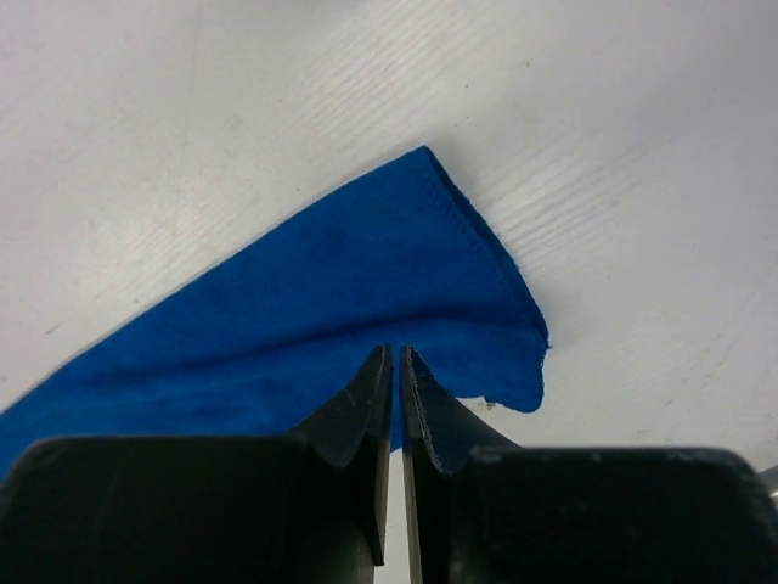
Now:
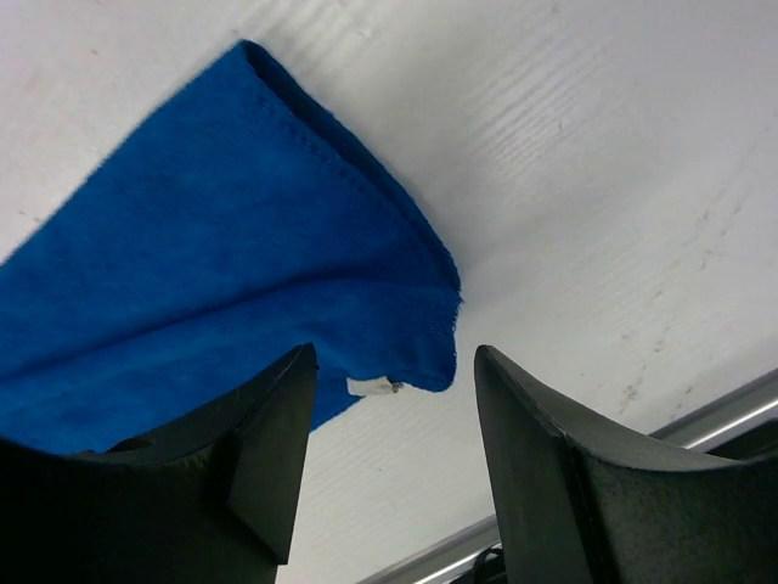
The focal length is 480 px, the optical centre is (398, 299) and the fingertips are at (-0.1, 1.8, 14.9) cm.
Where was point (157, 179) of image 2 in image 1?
[333, 231]
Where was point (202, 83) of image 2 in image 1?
[391, 170]
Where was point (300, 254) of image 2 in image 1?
[425, 298]
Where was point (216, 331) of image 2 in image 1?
[348, 348]
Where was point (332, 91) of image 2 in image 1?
[476, 191]
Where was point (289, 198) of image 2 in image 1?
[428, 257]
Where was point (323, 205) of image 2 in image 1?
[452, 264]
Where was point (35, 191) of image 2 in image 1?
[224, 230]
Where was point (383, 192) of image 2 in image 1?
[498, 260]
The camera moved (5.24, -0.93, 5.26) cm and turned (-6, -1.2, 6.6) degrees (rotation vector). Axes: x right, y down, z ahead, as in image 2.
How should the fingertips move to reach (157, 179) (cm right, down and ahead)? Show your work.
Match in image 1: (333, 231)
Lens distortion: small
With the camera's turn undone = (333, 231) rotated by (6, 1.2, -6.6) degrees = (332, 187)
Parallax in x = 332 - 157 = 175 px
Pixels from centre = 332 - 398 = -66 px
Depth = (focal length * move right - pixels from centre * move ahead) / parallax = (480 * 5.24 - (-66) * 5.26) / 175 = (2515.2 - (-347.16)) / 175 = 2862.36 / 175 = 16.4 cm
Right of the camera = (x - centre x) * depth / focal length = (157 - 398) * 16.4 / 480 = -8.2 cm
Down from the camera = (y - centre y) * depth / focal length = (179 - 299) * 16.4 / 480 = -4.1 cm
Offset = (right, down, depth) - fingertips = (-8.2, -4.1, 16.4) - (-0.1, 1.8, 14.9) = (-8.1, -5.9, 1.5) cm
Between the fingers? no
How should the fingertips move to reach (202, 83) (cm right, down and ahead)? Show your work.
Match in image 1: (391, 170)
Lens distortion: small
With the camera's turn undone = (391, 170) rotated by (6, 1.2, -6.6) degrees = (383, 116)
Parallax in x = 383 - 202 = 181 px
Pixels from centre = 383 - 398 = -15 px
Depth = (focal length * move right - pixels from centre * move ahead) / parallax = (480 * 5.24 - (-15) * 5.26) / 181 = (2515.2 - (-78.9)) / 181 = 2594.1 / 181 = 14.3 cm
Right of the camera: about -6.0 cm
Down from the camera: about -6.6 cm
Offset = (right, down, depth) - fingertips = (-6.0, -6.6, 14.3) - (-0.1, 1.8, 14.9) = (-5.9, -8.4, -0.6) cm
Between the fingers? no
